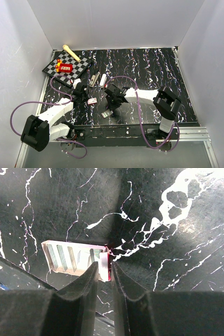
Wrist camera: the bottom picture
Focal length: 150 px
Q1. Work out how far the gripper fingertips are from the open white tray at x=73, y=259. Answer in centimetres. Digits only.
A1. 4.3

